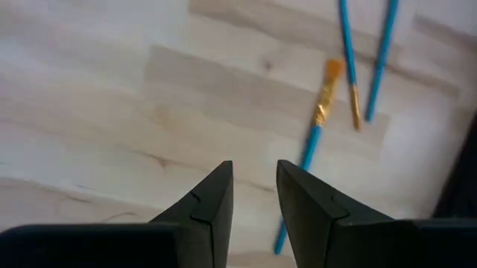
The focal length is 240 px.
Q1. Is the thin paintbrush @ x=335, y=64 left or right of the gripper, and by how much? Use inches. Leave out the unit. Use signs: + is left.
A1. -2.9

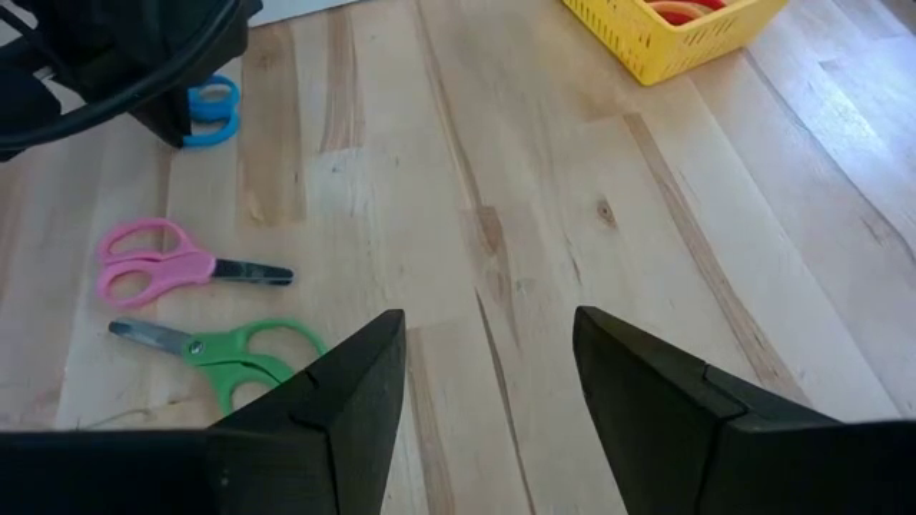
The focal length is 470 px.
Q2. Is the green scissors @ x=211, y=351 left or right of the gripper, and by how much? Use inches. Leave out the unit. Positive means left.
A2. 5.4

